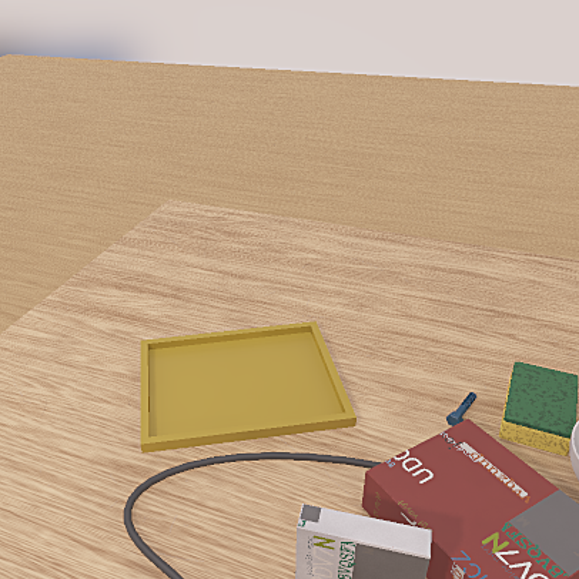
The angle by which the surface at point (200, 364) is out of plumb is 90°.
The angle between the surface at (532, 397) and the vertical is 90°.
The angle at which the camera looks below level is 32°.
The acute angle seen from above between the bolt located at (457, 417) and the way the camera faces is 36°.
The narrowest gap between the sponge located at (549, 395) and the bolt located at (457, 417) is 0.025 m.
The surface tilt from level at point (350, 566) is 90°.
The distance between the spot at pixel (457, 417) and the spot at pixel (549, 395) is 0.085 m.
